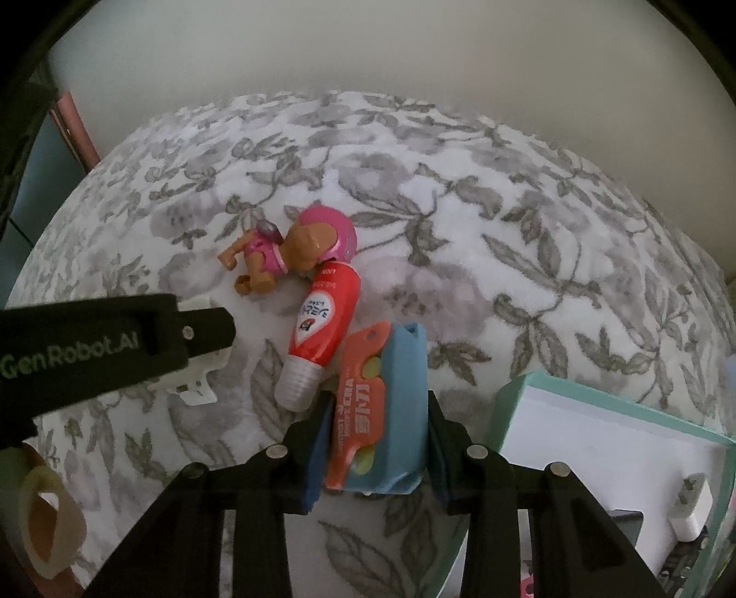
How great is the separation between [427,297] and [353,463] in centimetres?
9.6

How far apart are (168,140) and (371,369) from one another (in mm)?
486

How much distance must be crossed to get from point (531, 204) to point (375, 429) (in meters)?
0.21

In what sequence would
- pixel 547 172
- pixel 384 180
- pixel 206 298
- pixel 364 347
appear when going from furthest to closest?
pixel 547 172 → pixel 384 180 → pixel 206 298 → pixel 364 347

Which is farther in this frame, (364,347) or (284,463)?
(364,347)

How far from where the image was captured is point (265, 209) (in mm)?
189

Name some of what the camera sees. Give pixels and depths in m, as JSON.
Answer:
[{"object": "teal-rimmed white box", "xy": [510, 400], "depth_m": 0.105}, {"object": "red tube", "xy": [321, 322], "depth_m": 0.129}, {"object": "orange-and-blue packet", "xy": [381, 404], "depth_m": 0.098}]

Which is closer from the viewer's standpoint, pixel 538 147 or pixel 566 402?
pixel 566 402

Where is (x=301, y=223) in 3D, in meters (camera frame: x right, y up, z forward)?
(-0.037, 0.052, 0.137)

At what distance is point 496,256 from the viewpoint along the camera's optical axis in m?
0.16

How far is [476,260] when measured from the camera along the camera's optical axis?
0.537ft

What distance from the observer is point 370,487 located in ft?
0.29

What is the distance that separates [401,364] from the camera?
0.346 ft

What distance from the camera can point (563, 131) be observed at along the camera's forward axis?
24.3 centimetres

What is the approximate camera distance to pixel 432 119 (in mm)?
249

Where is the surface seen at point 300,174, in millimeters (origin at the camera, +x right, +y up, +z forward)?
(-58, 119, 199)

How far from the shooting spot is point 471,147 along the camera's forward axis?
0.22 metres

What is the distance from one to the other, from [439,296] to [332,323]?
0.06 meters
